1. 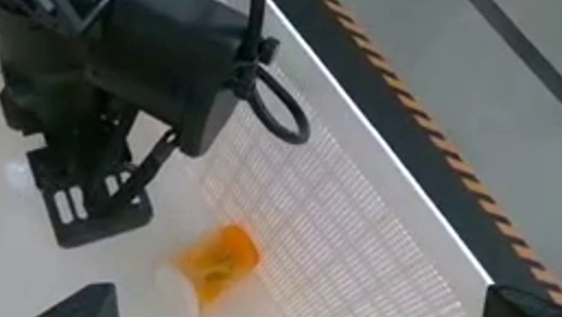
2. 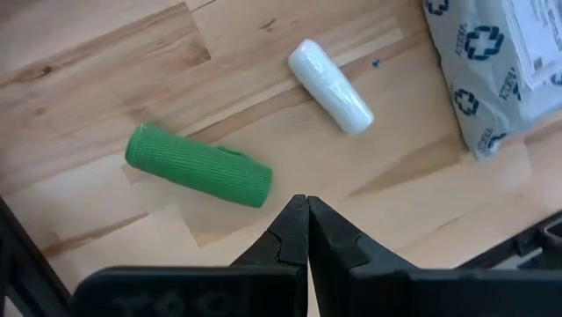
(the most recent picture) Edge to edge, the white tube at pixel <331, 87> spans 2.7 cm.
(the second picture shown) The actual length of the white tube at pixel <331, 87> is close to 7.9 cm.
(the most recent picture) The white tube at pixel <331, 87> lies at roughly 20.9 cm from the camera.
